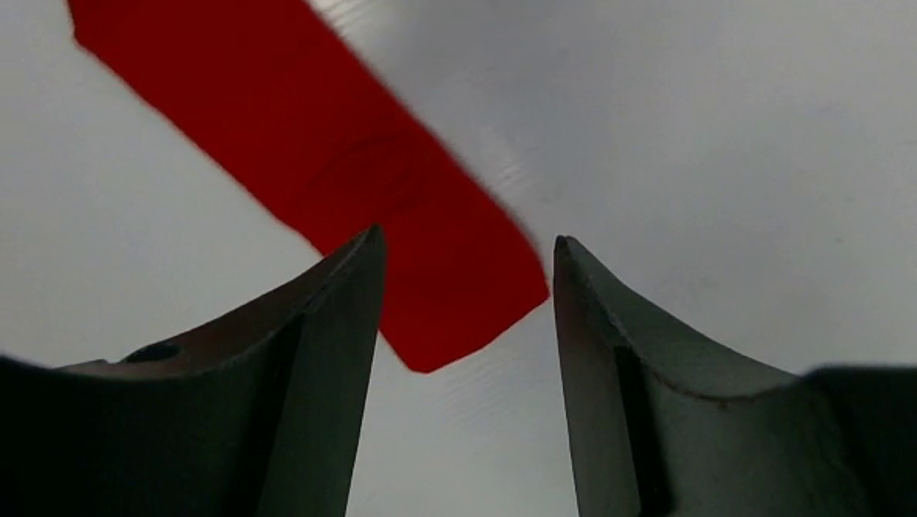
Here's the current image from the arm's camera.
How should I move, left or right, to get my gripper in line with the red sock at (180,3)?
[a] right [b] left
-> [b] left
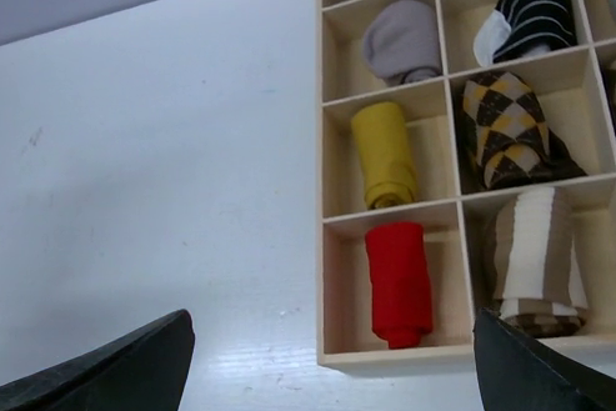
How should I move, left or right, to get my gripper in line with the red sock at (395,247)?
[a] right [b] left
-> [a] right
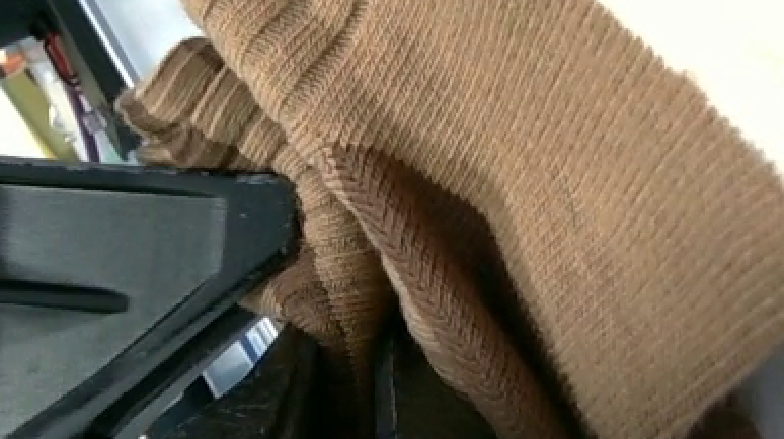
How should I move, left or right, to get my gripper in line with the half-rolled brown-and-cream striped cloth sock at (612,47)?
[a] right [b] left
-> [a] right
